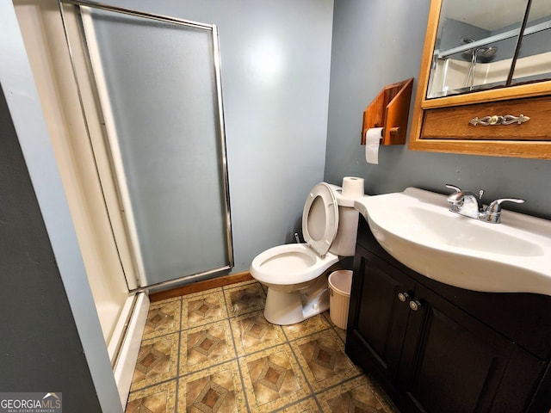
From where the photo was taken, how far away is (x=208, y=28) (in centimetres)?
123

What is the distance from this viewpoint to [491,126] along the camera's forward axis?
0.71m

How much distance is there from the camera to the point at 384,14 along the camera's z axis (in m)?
1.17

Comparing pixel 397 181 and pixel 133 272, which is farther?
pixel 133 272

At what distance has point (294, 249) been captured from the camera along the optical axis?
1.55 m

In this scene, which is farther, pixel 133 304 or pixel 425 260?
pixel 133 304

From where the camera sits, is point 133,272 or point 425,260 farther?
point 133,272

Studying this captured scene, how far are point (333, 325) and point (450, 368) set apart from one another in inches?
32.2

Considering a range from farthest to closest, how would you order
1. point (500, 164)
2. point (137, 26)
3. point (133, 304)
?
1. point (133, 304)
2. point (137, 26)
3. point (500, 164)

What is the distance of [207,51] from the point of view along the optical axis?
130cm

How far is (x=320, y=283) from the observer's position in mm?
1547

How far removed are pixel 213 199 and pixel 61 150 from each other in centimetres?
79

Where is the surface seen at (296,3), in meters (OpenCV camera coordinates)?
(0.13, -1.28, 1.43)

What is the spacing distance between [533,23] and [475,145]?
1.26ft

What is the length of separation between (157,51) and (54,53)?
436 mm

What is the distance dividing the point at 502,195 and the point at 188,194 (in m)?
1.54

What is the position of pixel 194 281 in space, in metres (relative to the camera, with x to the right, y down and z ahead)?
(-0.62, 0.57, 1.73)

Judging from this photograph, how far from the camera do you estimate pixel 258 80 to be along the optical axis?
147 centimetres

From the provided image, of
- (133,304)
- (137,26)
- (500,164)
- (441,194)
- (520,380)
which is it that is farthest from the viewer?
(133,304)

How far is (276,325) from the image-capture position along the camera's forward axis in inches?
56.4

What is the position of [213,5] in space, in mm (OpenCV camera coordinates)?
(-349, -1138, 1283)

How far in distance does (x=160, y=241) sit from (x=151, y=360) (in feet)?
2.21

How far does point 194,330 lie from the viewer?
1.40m
